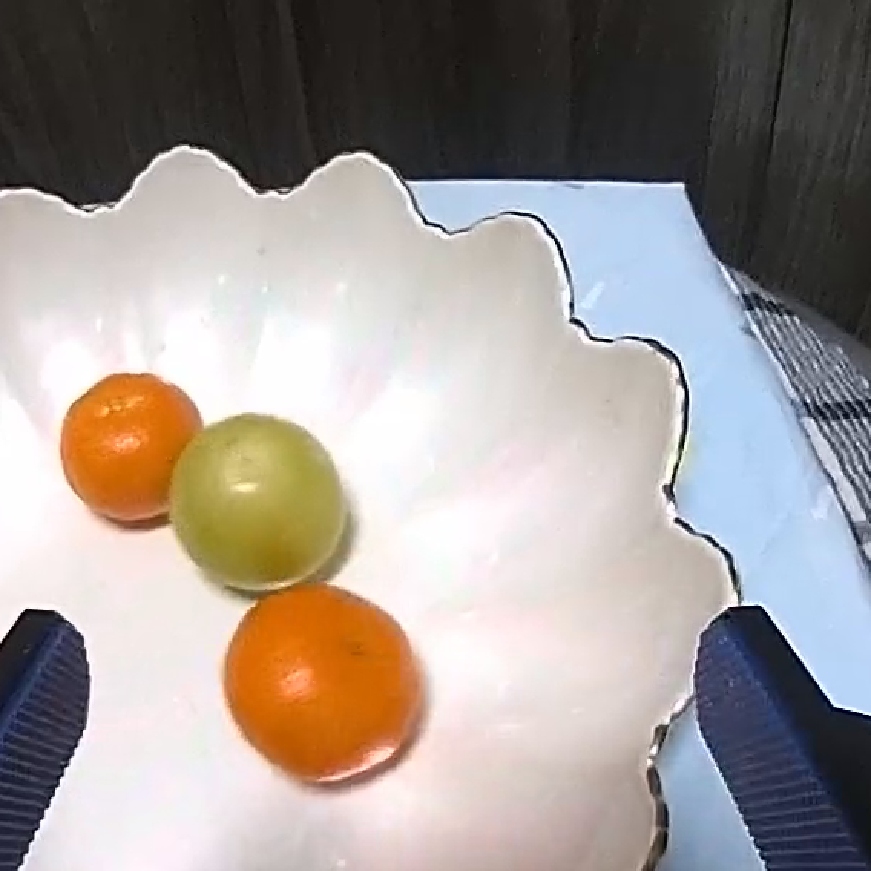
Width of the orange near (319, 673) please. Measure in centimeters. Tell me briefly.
Somewhere near 4.4 cm.

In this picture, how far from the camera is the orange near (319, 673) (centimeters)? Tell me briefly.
Roughly 20.4 cm.

